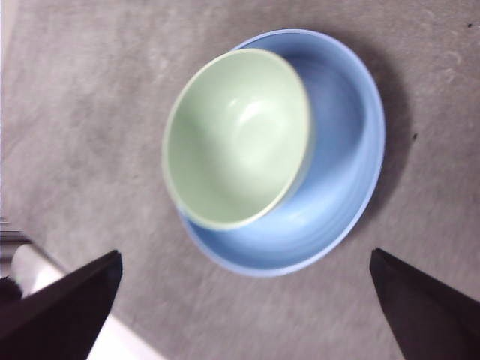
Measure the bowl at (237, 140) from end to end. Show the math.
Actual size ≈ 13.7 cm
Opposite edges: (237, 50), (237, 227)
Size in the image = 227 − 50 = 177 px
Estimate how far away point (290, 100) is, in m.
0.28
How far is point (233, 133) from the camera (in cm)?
32.3
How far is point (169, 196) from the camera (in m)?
0.37
